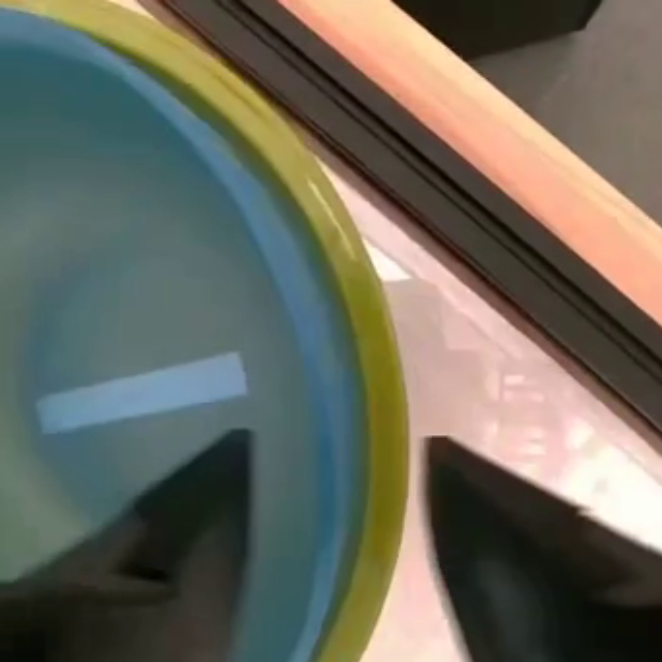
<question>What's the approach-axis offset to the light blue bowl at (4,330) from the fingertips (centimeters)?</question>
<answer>Close to 6.6 centimeters.</answer>
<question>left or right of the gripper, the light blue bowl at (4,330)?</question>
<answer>Left!</answer>
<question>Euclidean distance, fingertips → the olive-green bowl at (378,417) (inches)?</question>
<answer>Approximately 0.5 inches.</answer>
